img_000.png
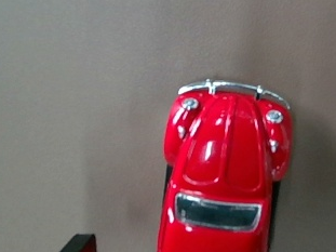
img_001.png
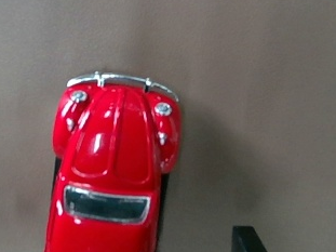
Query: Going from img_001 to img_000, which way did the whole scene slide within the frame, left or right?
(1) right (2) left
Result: (1) right
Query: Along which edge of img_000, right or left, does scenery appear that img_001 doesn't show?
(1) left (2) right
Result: (1) left
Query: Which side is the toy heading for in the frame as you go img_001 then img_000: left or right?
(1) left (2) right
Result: (2) right
